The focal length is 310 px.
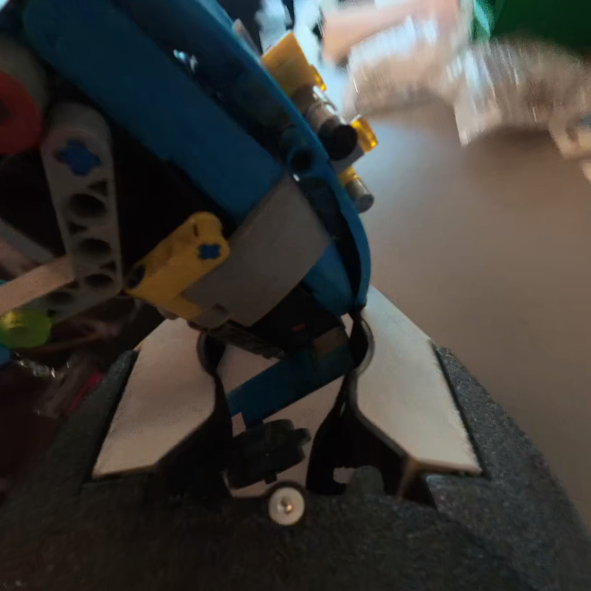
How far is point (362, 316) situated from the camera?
10.4 centimetres

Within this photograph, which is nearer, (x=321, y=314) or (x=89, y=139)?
(x=89, y=139)

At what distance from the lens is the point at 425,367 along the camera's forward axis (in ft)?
0.275

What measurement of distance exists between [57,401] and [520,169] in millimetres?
487

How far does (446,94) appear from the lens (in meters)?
0.363

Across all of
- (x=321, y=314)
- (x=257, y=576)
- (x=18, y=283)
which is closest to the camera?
(x=257, y=576)

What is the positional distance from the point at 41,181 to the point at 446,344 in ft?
0.715

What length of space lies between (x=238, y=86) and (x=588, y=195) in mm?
302

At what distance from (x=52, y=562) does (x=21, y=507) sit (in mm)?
13

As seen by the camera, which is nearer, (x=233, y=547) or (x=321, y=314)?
(x=233, y=547)

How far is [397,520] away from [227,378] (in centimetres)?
20.9

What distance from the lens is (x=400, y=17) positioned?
547 millimetres

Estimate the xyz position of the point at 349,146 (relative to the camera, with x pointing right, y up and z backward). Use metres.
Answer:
(0.012, 0.034, -0.073)

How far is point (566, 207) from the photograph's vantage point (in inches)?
9.67

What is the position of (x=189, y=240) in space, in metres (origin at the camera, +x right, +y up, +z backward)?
(-0.023, 0.012, -0.067)

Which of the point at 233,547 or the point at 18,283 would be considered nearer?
the point at 233,547

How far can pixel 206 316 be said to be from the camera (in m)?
0.085

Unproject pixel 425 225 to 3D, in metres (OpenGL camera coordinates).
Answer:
(0.115, 0.060, -0.279)

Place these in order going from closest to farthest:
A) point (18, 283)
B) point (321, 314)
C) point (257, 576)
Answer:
point (257, 576), point (18, 283), point (321, 314)

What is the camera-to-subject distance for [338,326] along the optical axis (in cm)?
11.5

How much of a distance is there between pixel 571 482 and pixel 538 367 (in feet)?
0.199

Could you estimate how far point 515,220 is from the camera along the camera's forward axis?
0.253 metres

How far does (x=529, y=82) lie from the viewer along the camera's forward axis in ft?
0.932
